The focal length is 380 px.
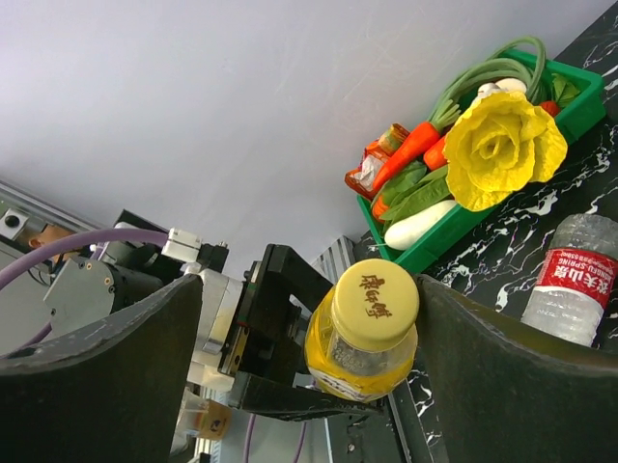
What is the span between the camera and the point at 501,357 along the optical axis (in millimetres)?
79

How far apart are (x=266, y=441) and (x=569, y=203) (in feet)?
2.119

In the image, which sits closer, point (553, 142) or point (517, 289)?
point (553, 142)

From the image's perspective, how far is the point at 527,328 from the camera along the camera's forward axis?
0.091 metres

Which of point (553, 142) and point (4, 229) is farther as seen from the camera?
point (4, 229)

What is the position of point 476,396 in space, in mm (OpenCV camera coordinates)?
(40, 39, 91)

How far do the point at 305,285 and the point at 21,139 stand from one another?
0.692 metres

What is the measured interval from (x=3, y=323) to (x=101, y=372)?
217.6 centimetres

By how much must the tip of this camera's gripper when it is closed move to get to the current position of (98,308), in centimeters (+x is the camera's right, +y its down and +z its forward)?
(-13.2, 2.6, 8.6)

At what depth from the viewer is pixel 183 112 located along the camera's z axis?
2.222ft

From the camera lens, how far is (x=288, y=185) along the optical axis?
782 millimetres

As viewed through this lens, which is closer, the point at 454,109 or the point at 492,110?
the point at 492,110

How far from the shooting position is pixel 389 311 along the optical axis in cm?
13.0

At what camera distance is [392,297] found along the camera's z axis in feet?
0.435

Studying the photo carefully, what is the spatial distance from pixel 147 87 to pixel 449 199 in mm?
543

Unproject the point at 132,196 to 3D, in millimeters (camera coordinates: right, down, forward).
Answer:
(-367, -80, 766)

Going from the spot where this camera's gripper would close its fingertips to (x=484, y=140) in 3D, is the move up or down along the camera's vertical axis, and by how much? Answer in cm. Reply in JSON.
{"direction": "up", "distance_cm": 13.5}

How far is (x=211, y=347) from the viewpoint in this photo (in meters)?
0.224

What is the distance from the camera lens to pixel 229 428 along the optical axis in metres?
0.840

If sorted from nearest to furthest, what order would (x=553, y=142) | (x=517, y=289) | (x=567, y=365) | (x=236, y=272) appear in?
(x=567, y=365)
(x=553, y=142)
(x=517, y=289)
(x=236, y=272)

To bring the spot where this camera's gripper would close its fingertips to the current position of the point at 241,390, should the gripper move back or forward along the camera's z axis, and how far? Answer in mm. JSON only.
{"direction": "forward", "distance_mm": 83}

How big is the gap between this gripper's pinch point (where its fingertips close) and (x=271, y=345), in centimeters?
13.7

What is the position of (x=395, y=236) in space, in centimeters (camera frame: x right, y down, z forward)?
(13.2, 0.2, 60.5)

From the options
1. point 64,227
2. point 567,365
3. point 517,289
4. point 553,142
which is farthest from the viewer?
point 64,227

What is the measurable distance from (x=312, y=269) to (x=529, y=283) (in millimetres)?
329

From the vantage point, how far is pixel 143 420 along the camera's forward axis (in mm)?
96

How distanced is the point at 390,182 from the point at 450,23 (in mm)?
280
